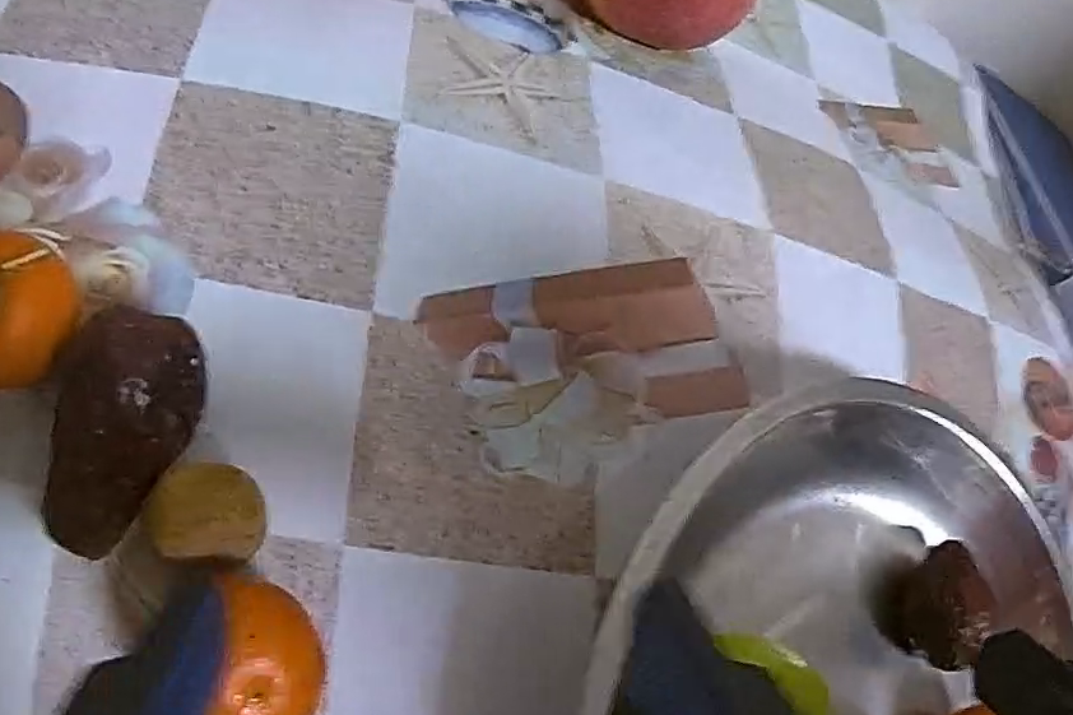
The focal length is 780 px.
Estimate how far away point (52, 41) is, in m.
0.204
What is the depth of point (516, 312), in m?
0.213
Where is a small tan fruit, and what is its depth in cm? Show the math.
Pixel: (205, 510)
Endpoints: (144, 512), (265, 512)
Size in the image = 265 − 144 = 121 px
True size ≈ 2.6 cm
Distance = focal length × true size ÷ size in the image = 780 × 2.6 ÷ 121 = 16.8 cm
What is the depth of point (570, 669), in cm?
18.3
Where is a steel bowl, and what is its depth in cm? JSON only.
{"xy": [786, 528], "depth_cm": 21.4}
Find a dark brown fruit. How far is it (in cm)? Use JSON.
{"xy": [135, 377], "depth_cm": 15.2}
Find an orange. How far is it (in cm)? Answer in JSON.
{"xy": [269, 688], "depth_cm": 13.8}
